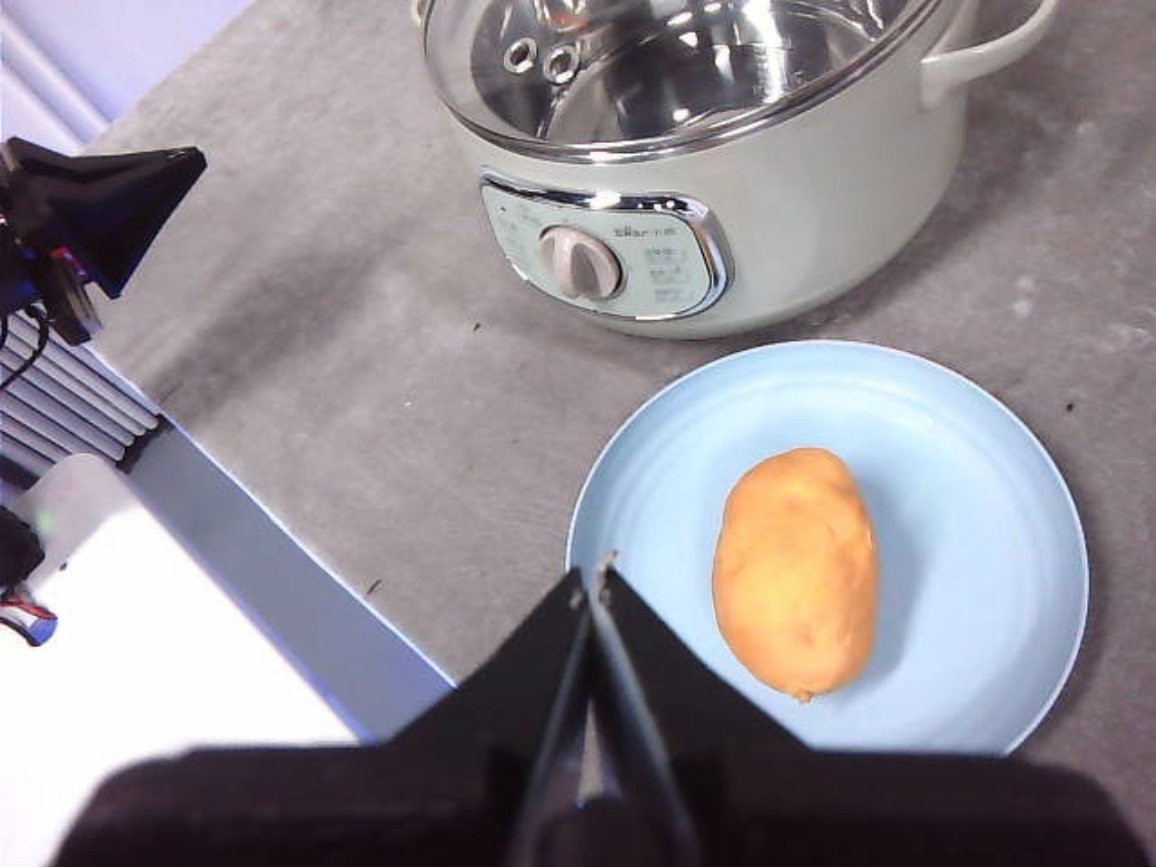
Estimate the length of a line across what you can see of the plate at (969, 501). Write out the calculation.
Real size ≈ 19.7 cm
Edge pixels: (664, 391), (1059, 691)
Apparent size = √((1059 - 664)² + (691 - 391)²) = 496 px
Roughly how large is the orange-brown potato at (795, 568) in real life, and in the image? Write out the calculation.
Real size ≈ 9.2 cm
Edge pixels: (795, 450), (795, 696)
Apparent size = 696 - 450 = 246 px
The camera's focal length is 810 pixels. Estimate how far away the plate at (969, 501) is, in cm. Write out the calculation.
Depth = focal length × real size / apparent size = 810 × 19.7 / 496 = 32.2 cm
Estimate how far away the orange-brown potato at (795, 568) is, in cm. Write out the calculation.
Depth = focal length × real size / apparent size = 810 × 9.2 / 246 = 30.3 cm
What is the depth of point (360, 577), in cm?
41.1
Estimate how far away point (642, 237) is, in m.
0.338
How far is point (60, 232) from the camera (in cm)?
38.4
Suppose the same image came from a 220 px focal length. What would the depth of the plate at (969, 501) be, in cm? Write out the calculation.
Depth = focal length × real size / apparent size = 220 × 19.7 / 496 = 8.7 cm
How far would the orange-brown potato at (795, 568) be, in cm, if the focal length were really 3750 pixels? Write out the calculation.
Depth = focal length × real size / apparent size = 3750 × 9.2 / 246 = 140.2 cm
